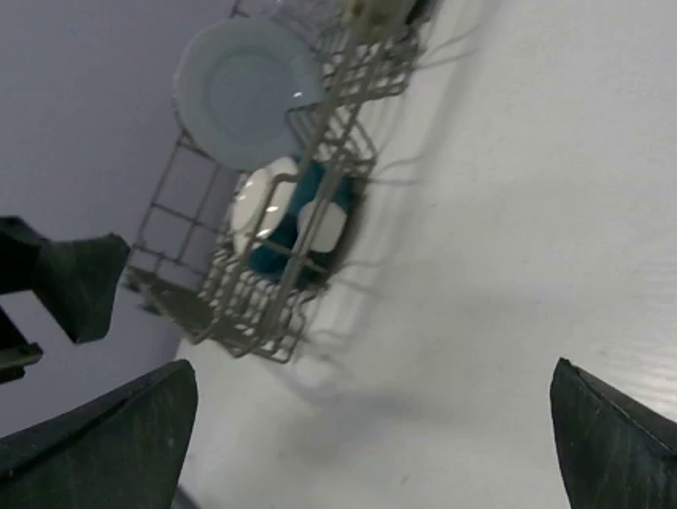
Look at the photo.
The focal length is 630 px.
### How far is the plate @ (247, 72) from where the picture was taken? Tell me briefly.
Maybe 24.1 inches.

### How far is the dish rack @ (191, 275) from where the picture was taken? Tell me briefly.
Maybe 33.0 inches.

### For my lab report, what is the width of the plate @ (247, 72)? Tell me briefly.
Around 4.2 inches, I'd say.

